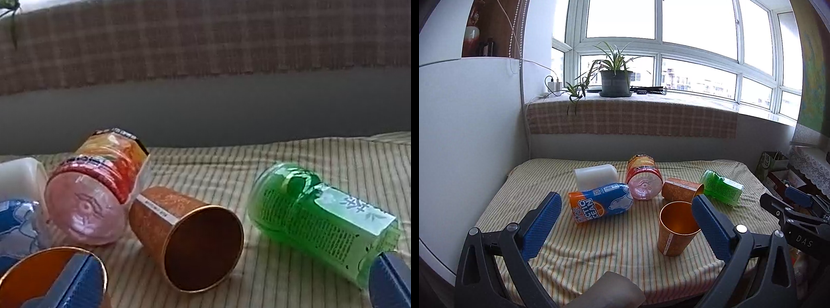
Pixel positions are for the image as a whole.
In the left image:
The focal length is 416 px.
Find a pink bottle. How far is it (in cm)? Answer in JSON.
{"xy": [94, 193], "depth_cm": 33.8}
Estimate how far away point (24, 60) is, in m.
0.59
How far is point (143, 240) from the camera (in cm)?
31.5
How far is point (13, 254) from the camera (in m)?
0.30
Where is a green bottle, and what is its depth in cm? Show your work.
Location: (322, 224)
Opposite edges: (303, 254), (339, 190)
Apparent size = √((339 - 303)² + (254 - 190)²) = 73 px
Physical size ≈ 5.6 cm
Distance = focal length × physical size / apparent size = 416 × 5.6 / 73 = 31.9 cm
